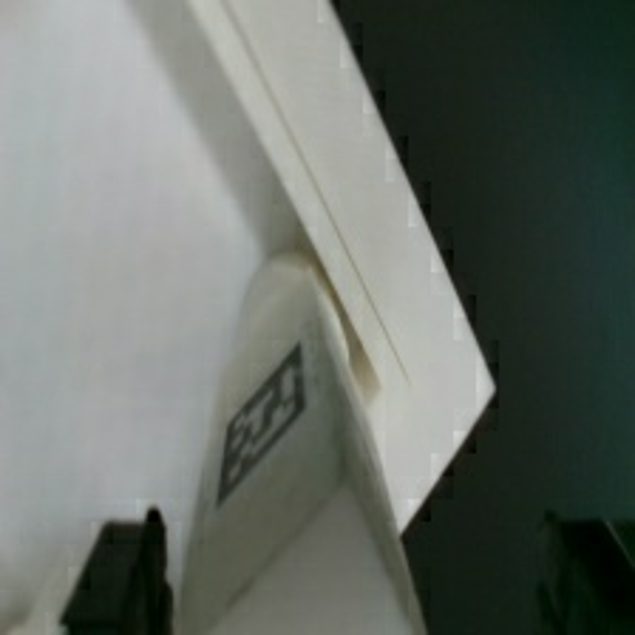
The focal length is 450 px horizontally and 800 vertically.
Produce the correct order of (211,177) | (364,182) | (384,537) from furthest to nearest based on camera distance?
(211,177)
(364,182)
(384,537)

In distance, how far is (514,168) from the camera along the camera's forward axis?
161 millimetres

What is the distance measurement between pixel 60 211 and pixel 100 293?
0.71 inches

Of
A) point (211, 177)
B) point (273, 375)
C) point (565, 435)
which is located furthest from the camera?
point (565, 435)

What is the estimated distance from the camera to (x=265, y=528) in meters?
0.068

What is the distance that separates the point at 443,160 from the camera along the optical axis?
0.156m

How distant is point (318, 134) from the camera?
0.396ft

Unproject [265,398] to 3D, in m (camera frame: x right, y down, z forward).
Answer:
(-0.012, 0.011, 0.097)

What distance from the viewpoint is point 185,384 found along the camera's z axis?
0.504ft

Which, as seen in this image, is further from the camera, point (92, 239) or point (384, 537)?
point (92, 239)

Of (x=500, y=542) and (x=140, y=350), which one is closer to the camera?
(x=140, y=350)

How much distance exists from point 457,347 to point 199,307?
3.30 inches

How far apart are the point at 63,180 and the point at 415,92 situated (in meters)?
0.114

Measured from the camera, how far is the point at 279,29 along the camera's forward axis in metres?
0.115

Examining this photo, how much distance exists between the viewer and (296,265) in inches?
5.54

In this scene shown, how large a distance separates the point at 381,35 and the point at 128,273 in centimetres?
9.3

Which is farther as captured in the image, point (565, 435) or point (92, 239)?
point (565, 435)

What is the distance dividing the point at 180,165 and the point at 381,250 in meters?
0.066

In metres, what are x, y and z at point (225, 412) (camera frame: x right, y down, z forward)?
(-0.024, 0.014, 0.110)

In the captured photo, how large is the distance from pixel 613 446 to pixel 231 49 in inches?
6.83

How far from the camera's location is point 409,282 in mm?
130

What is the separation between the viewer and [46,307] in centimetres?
14.4

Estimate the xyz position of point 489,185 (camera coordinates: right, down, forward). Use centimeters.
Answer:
(6.0, -2.5, 16.0)
